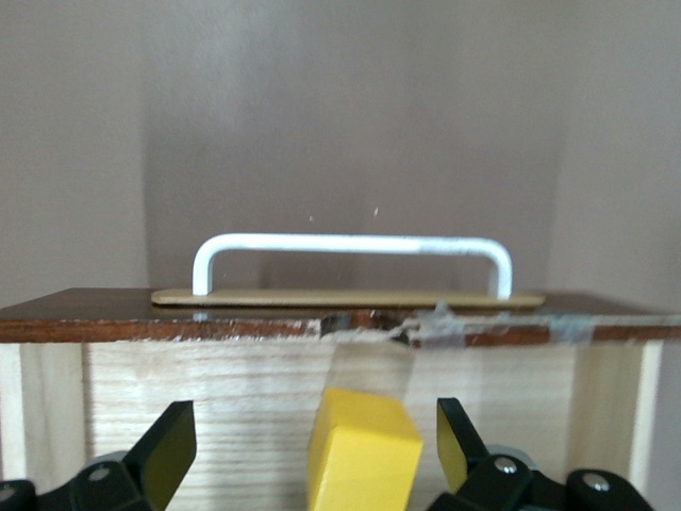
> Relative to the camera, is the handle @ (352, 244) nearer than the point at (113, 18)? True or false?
True.
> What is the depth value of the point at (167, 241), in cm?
Approximately 33 cm.
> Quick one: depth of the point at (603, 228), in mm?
Approximately 373 mm.
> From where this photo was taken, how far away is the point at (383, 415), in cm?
Approximately 22 cm.
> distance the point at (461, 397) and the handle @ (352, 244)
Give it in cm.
Approximately 13 cm.
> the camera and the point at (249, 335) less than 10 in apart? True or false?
True.
